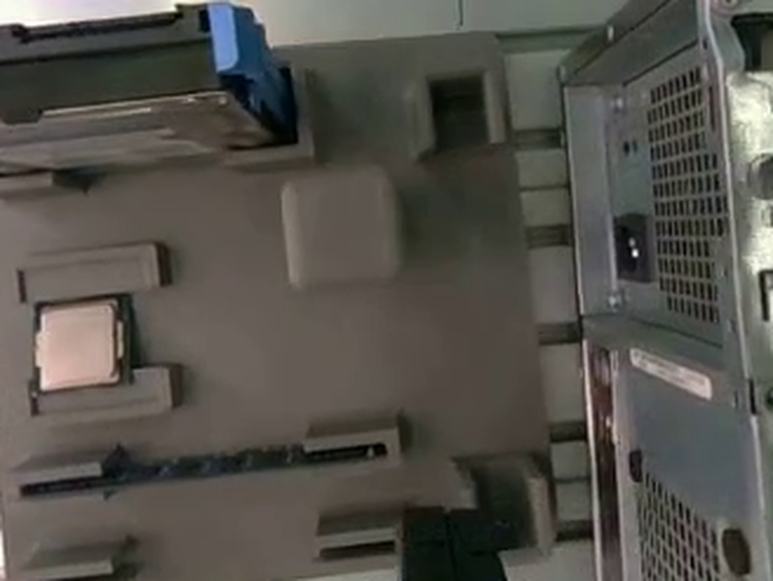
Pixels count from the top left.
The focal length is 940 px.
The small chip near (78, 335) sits 14 in from the camera.
